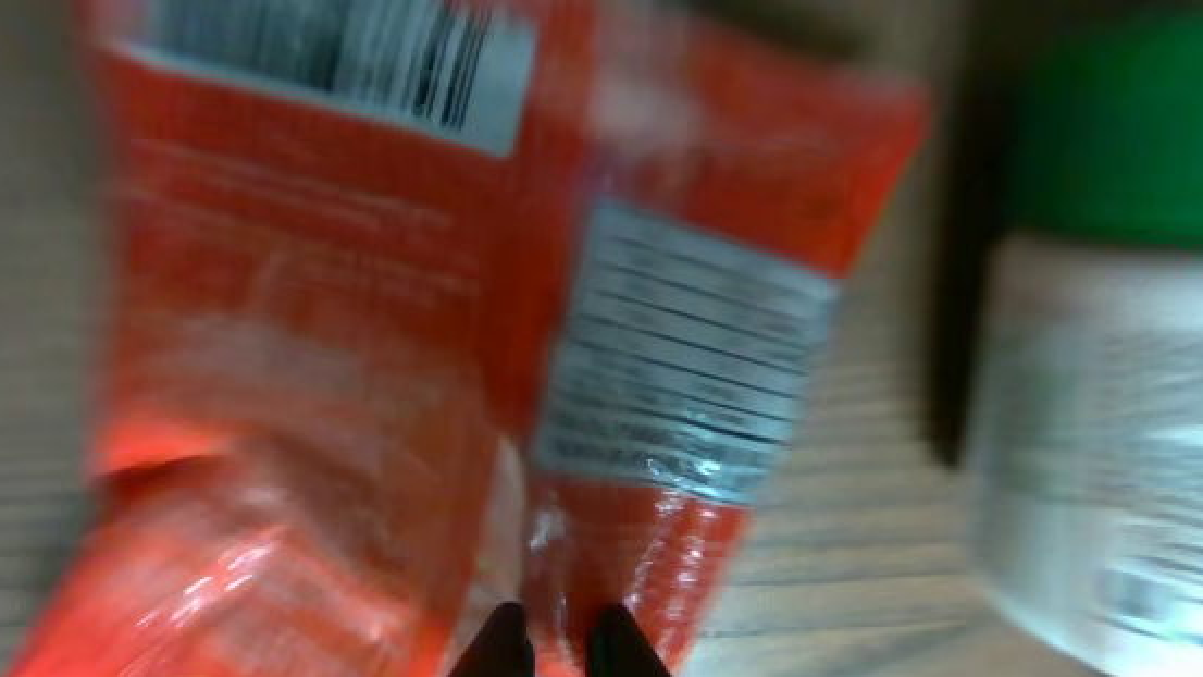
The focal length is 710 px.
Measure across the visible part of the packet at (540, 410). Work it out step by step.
True size ≈ 11.4 cm
Edges: (107, 350), (784, 444)
Size in the image = √((784 - 107)² + (444 - 350)²) = 683 px
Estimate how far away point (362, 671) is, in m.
0.12
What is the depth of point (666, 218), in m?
0.11
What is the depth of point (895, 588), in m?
0.15
